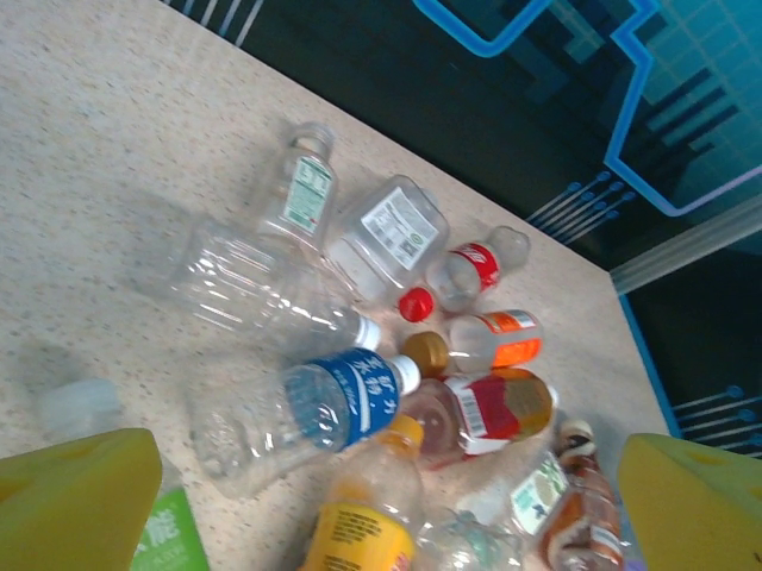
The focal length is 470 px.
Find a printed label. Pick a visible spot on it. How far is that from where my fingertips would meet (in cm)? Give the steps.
Where the fingertips would meet: pixel (387, 454), depth ≈ 9.3 cm
Printed label: pixel (400, 228), depth ≈ 42.6 cm
Ahead = object depth - fingertip depth = 42.6 - 9.3 = 33.3 cm
Right of the fingertips ≈ 1.7 cm
Down from the fingertips ≈ -8.5 cm
Straight-line distance = sqrt(ahead^2 + right^2 + down^2) = sqrt(33.3^2 + 1.7^2 + (-8.5)^2) = 34.4 cm
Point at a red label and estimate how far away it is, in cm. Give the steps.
Pixel: (474, 252)
Opposite edges: (464, 244), (496, 283)
Span in pixels = sqrt((496 - 464)^2 + (283 - 244)^2) = 50 px
True span ≈ 5.1 cm
Depth = focal length * true span / span in pixels = 470 * 5.1 / 50 = 47.9 cm
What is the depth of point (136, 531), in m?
0.088
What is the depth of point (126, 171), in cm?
33.4
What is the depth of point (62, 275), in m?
0.274
